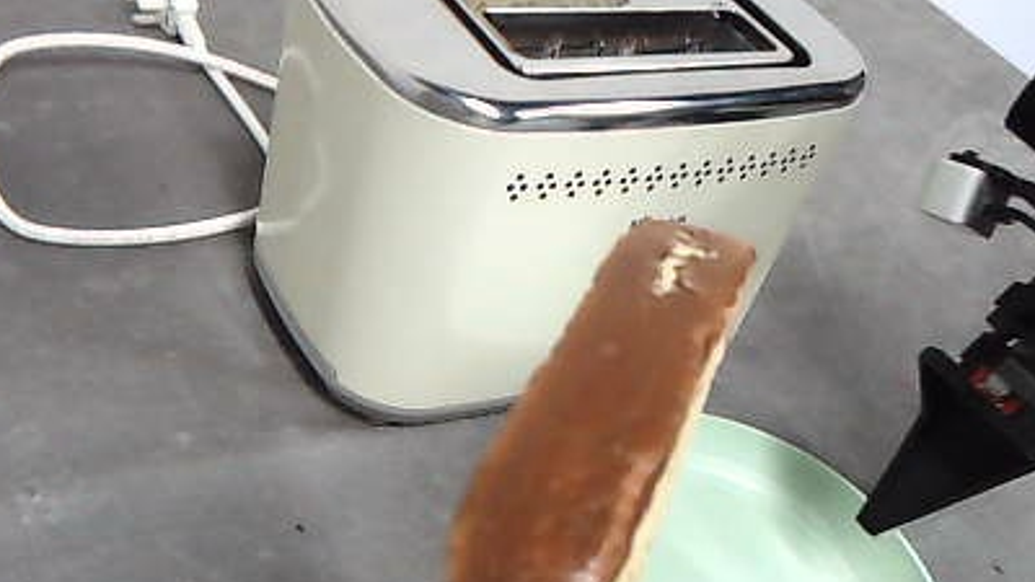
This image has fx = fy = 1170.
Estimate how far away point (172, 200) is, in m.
0.62
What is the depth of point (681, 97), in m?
0.46
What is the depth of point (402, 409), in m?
0.53
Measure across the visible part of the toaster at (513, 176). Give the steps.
True size ≈ 24.5 cm
Opposite edges: (266, 164), (804, 192)
Size in pixels = √((804 - 266)² + (192 - 164)²) = 539 px
